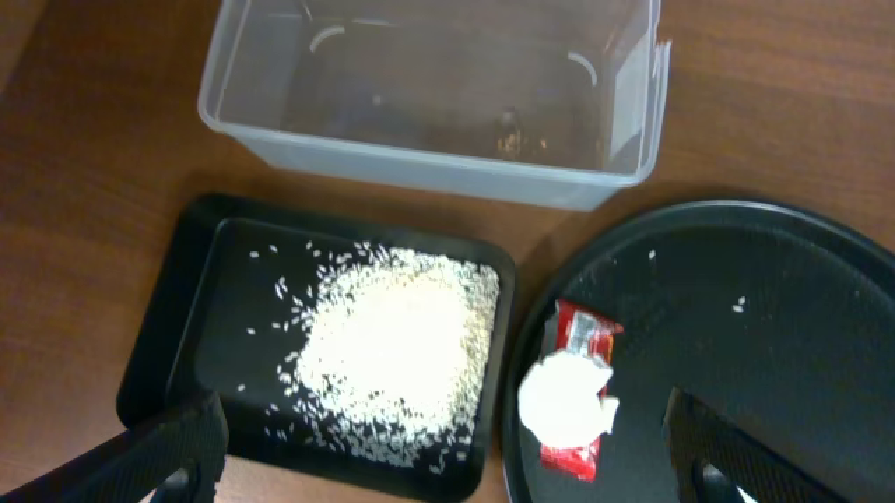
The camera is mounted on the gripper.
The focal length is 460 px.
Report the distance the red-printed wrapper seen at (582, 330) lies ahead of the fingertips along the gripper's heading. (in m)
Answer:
0.201 m.
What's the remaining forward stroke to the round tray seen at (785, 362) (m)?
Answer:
0.211 m.
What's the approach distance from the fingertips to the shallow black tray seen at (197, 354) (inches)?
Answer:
8.9 in.
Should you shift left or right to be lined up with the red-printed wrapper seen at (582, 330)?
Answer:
Right.
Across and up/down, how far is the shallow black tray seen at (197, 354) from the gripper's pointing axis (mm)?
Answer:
Left by 207 mm and down by 167 mm.
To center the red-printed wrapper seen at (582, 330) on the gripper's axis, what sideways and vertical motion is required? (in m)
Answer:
Right by 0.097 m and down by 0.124 m.
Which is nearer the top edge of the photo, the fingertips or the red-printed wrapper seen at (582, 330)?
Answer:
The red-printed wrapper seen at (582, 330).
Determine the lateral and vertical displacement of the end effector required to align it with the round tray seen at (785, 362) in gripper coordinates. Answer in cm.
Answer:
Right by 26.7 cm and down by 16.3 cm.
